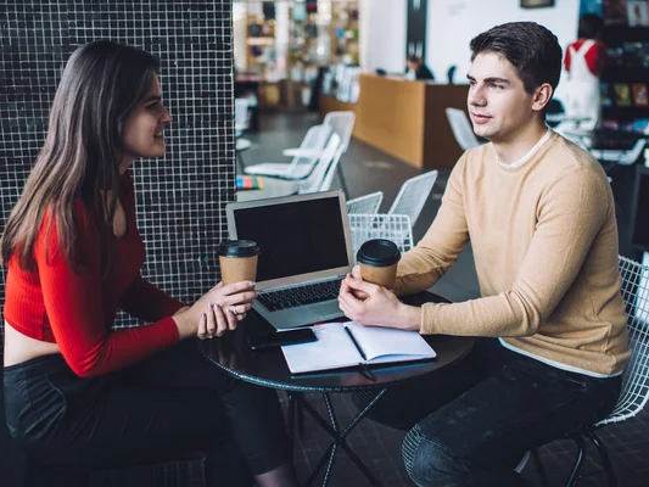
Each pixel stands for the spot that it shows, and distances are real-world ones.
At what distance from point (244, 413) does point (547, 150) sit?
97cm

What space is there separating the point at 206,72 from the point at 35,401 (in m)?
1.55

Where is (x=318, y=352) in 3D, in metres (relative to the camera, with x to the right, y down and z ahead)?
(-0.01, 0.24, 1.56)

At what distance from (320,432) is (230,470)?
0.95m

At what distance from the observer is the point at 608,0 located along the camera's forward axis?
792 cm

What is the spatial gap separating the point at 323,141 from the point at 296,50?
37.5 ft

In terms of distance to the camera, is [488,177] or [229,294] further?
[488,177]

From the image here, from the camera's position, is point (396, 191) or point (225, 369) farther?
point (396, 191)

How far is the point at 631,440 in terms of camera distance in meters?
2.65

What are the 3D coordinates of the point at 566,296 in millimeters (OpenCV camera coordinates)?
(596, 130, 1748)

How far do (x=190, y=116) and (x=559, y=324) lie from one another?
1632 mm

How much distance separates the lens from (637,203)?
152 inches

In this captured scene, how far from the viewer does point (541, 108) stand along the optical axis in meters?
1.75

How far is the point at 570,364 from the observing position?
5.67 ft

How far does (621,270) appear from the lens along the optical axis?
85.7 inches

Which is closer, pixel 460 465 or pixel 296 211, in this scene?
pixel 460 465

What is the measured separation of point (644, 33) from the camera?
8.22 m

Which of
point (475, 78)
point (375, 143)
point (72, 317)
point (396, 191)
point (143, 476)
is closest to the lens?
point (72, 317)

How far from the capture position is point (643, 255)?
12.6ft

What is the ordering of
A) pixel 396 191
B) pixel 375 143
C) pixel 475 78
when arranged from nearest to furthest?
pixel 475 78, pixel 396 191, pixel 375 143

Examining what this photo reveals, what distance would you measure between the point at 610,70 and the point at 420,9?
5.17 metres

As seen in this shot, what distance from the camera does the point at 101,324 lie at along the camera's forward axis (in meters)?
1.52

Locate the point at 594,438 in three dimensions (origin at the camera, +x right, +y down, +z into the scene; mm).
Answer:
(671, 485, 1765)
